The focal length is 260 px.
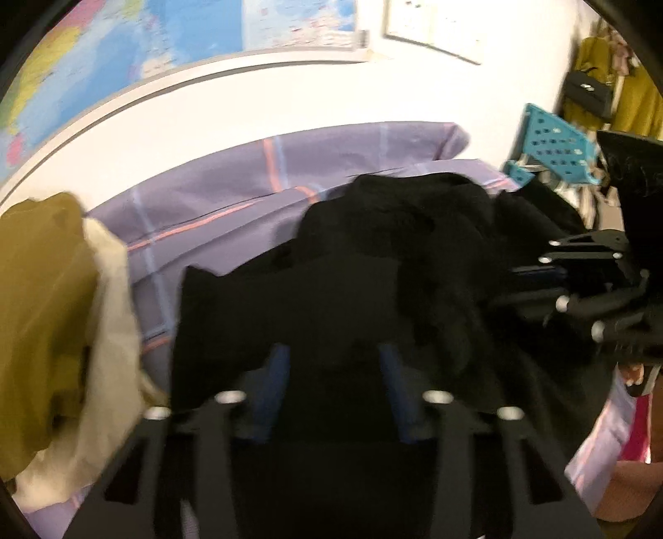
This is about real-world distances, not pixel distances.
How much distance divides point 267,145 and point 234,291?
209 millimetres

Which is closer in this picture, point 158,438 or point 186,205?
point 158,438

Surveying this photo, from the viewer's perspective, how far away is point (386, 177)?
222 millimetres

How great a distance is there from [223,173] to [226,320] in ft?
0.657

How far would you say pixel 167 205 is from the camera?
22.6 centimetres

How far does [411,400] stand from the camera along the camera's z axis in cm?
7.9

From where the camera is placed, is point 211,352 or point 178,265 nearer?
point 211,352

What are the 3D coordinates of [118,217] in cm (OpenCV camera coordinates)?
(-22.9, -7.6, 19.9)

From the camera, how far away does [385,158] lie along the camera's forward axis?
0.347 metres

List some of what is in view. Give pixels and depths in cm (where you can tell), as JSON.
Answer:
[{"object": "black garment", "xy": [373, 290]}, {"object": "purple plaid sheet", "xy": [232, 199], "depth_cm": 26.5}]

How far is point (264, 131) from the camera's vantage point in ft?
0.818

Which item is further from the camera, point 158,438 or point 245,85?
point 245,85

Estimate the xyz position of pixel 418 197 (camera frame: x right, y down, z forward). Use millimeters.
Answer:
(73, -74, 192)

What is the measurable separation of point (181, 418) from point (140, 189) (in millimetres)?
255

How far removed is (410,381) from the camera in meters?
0.089

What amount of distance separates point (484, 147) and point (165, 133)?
66.9 centimetres

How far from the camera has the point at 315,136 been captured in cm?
27.7

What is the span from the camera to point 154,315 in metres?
0.165
